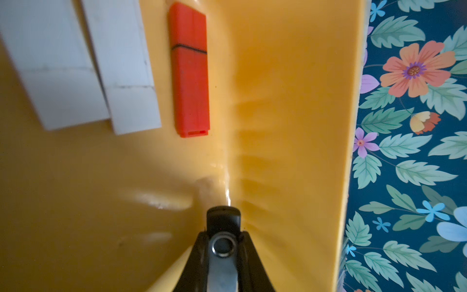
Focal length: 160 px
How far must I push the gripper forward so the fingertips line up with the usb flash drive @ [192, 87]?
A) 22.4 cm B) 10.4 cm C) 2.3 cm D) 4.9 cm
C
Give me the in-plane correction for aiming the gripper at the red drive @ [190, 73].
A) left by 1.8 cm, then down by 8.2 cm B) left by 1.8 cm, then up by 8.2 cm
B
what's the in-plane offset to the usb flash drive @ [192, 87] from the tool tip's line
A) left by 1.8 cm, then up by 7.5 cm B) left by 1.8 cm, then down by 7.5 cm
A
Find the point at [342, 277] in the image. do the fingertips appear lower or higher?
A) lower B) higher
B
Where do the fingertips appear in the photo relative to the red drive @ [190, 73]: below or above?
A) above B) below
B
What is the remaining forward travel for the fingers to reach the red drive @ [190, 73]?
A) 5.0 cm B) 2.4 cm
B
